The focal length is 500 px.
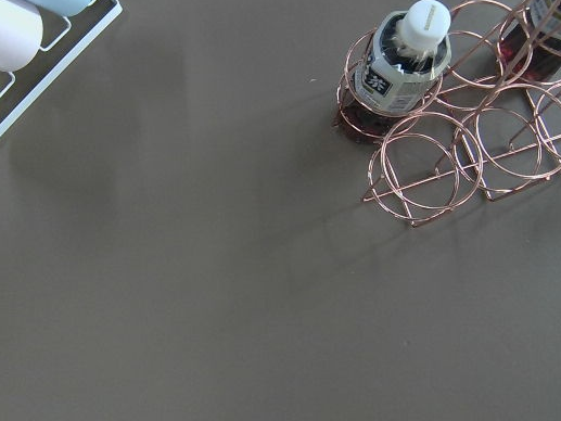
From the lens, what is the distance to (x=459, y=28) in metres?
0.580

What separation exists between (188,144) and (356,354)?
11.11 inches

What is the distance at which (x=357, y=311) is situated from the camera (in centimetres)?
52.0

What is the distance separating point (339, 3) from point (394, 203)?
24.3 cm

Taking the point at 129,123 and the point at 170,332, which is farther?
the point at 129,123

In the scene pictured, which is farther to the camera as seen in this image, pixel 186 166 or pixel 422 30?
pixel 186 166

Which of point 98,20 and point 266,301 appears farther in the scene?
point 98,20

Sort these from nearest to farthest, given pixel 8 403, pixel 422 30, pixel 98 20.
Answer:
pixel 422 30
pixel 8 403
pixel 98 20

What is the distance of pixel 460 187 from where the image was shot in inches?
21.52

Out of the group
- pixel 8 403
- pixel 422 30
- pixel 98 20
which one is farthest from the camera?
pixel 98 20

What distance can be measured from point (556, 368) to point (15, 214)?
0.579 metres

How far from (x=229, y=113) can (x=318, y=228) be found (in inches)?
6.34

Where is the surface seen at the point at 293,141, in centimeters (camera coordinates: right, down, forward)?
(1.4, -7.6, 55.2)

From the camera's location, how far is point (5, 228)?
53.0 cm

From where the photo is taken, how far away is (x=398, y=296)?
523 mm

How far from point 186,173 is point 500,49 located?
1.169ft

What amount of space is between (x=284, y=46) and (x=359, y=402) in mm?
390

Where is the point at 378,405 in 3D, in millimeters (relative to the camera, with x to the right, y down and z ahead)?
(96, 192, 504)

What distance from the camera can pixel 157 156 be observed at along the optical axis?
547mm

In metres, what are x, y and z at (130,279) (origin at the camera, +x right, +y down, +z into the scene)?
(-0.155, 0.071, 0.522)

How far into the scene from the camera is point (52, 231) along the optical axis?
1.740ft

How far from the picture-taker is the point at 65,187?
0.539 meters

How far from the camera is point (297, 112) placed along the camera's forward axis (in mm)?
559
